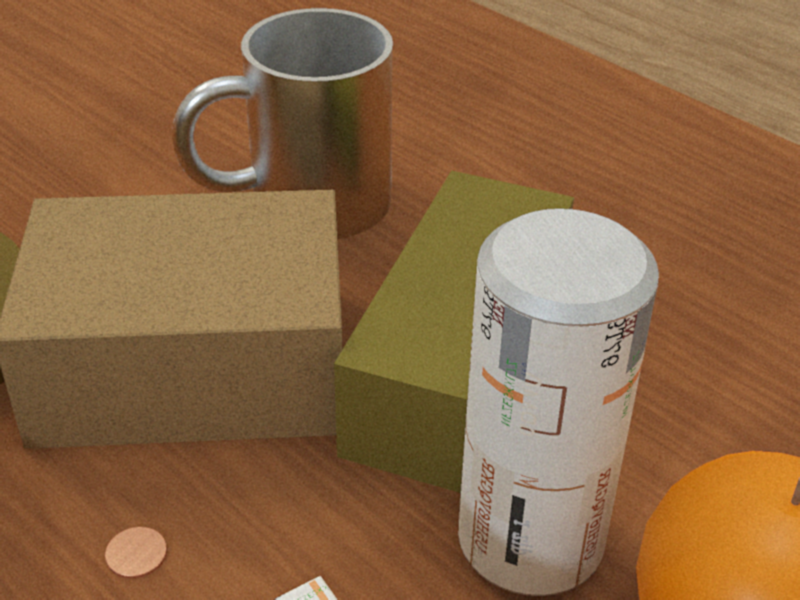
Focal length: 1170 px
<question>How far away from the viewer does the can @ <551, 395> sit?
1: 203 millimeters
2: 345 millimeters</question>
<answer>2</answer>
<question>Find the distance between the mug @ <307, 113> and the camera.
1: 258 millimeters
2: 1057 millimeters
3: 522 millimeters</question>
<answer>3</answer>
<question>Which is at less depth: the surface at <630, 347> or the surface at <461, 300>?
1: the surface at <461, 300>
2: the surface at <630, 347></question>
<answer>2</answer>
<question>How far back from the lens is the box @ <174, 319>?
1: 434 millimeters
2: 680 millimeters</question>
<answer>1</answer>
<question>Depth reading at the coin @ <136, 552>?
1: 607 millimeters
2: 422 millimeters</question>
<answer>2</answer>
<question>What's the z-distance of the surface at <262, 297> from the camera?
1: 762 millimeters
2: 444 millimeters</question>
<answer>2</answer>
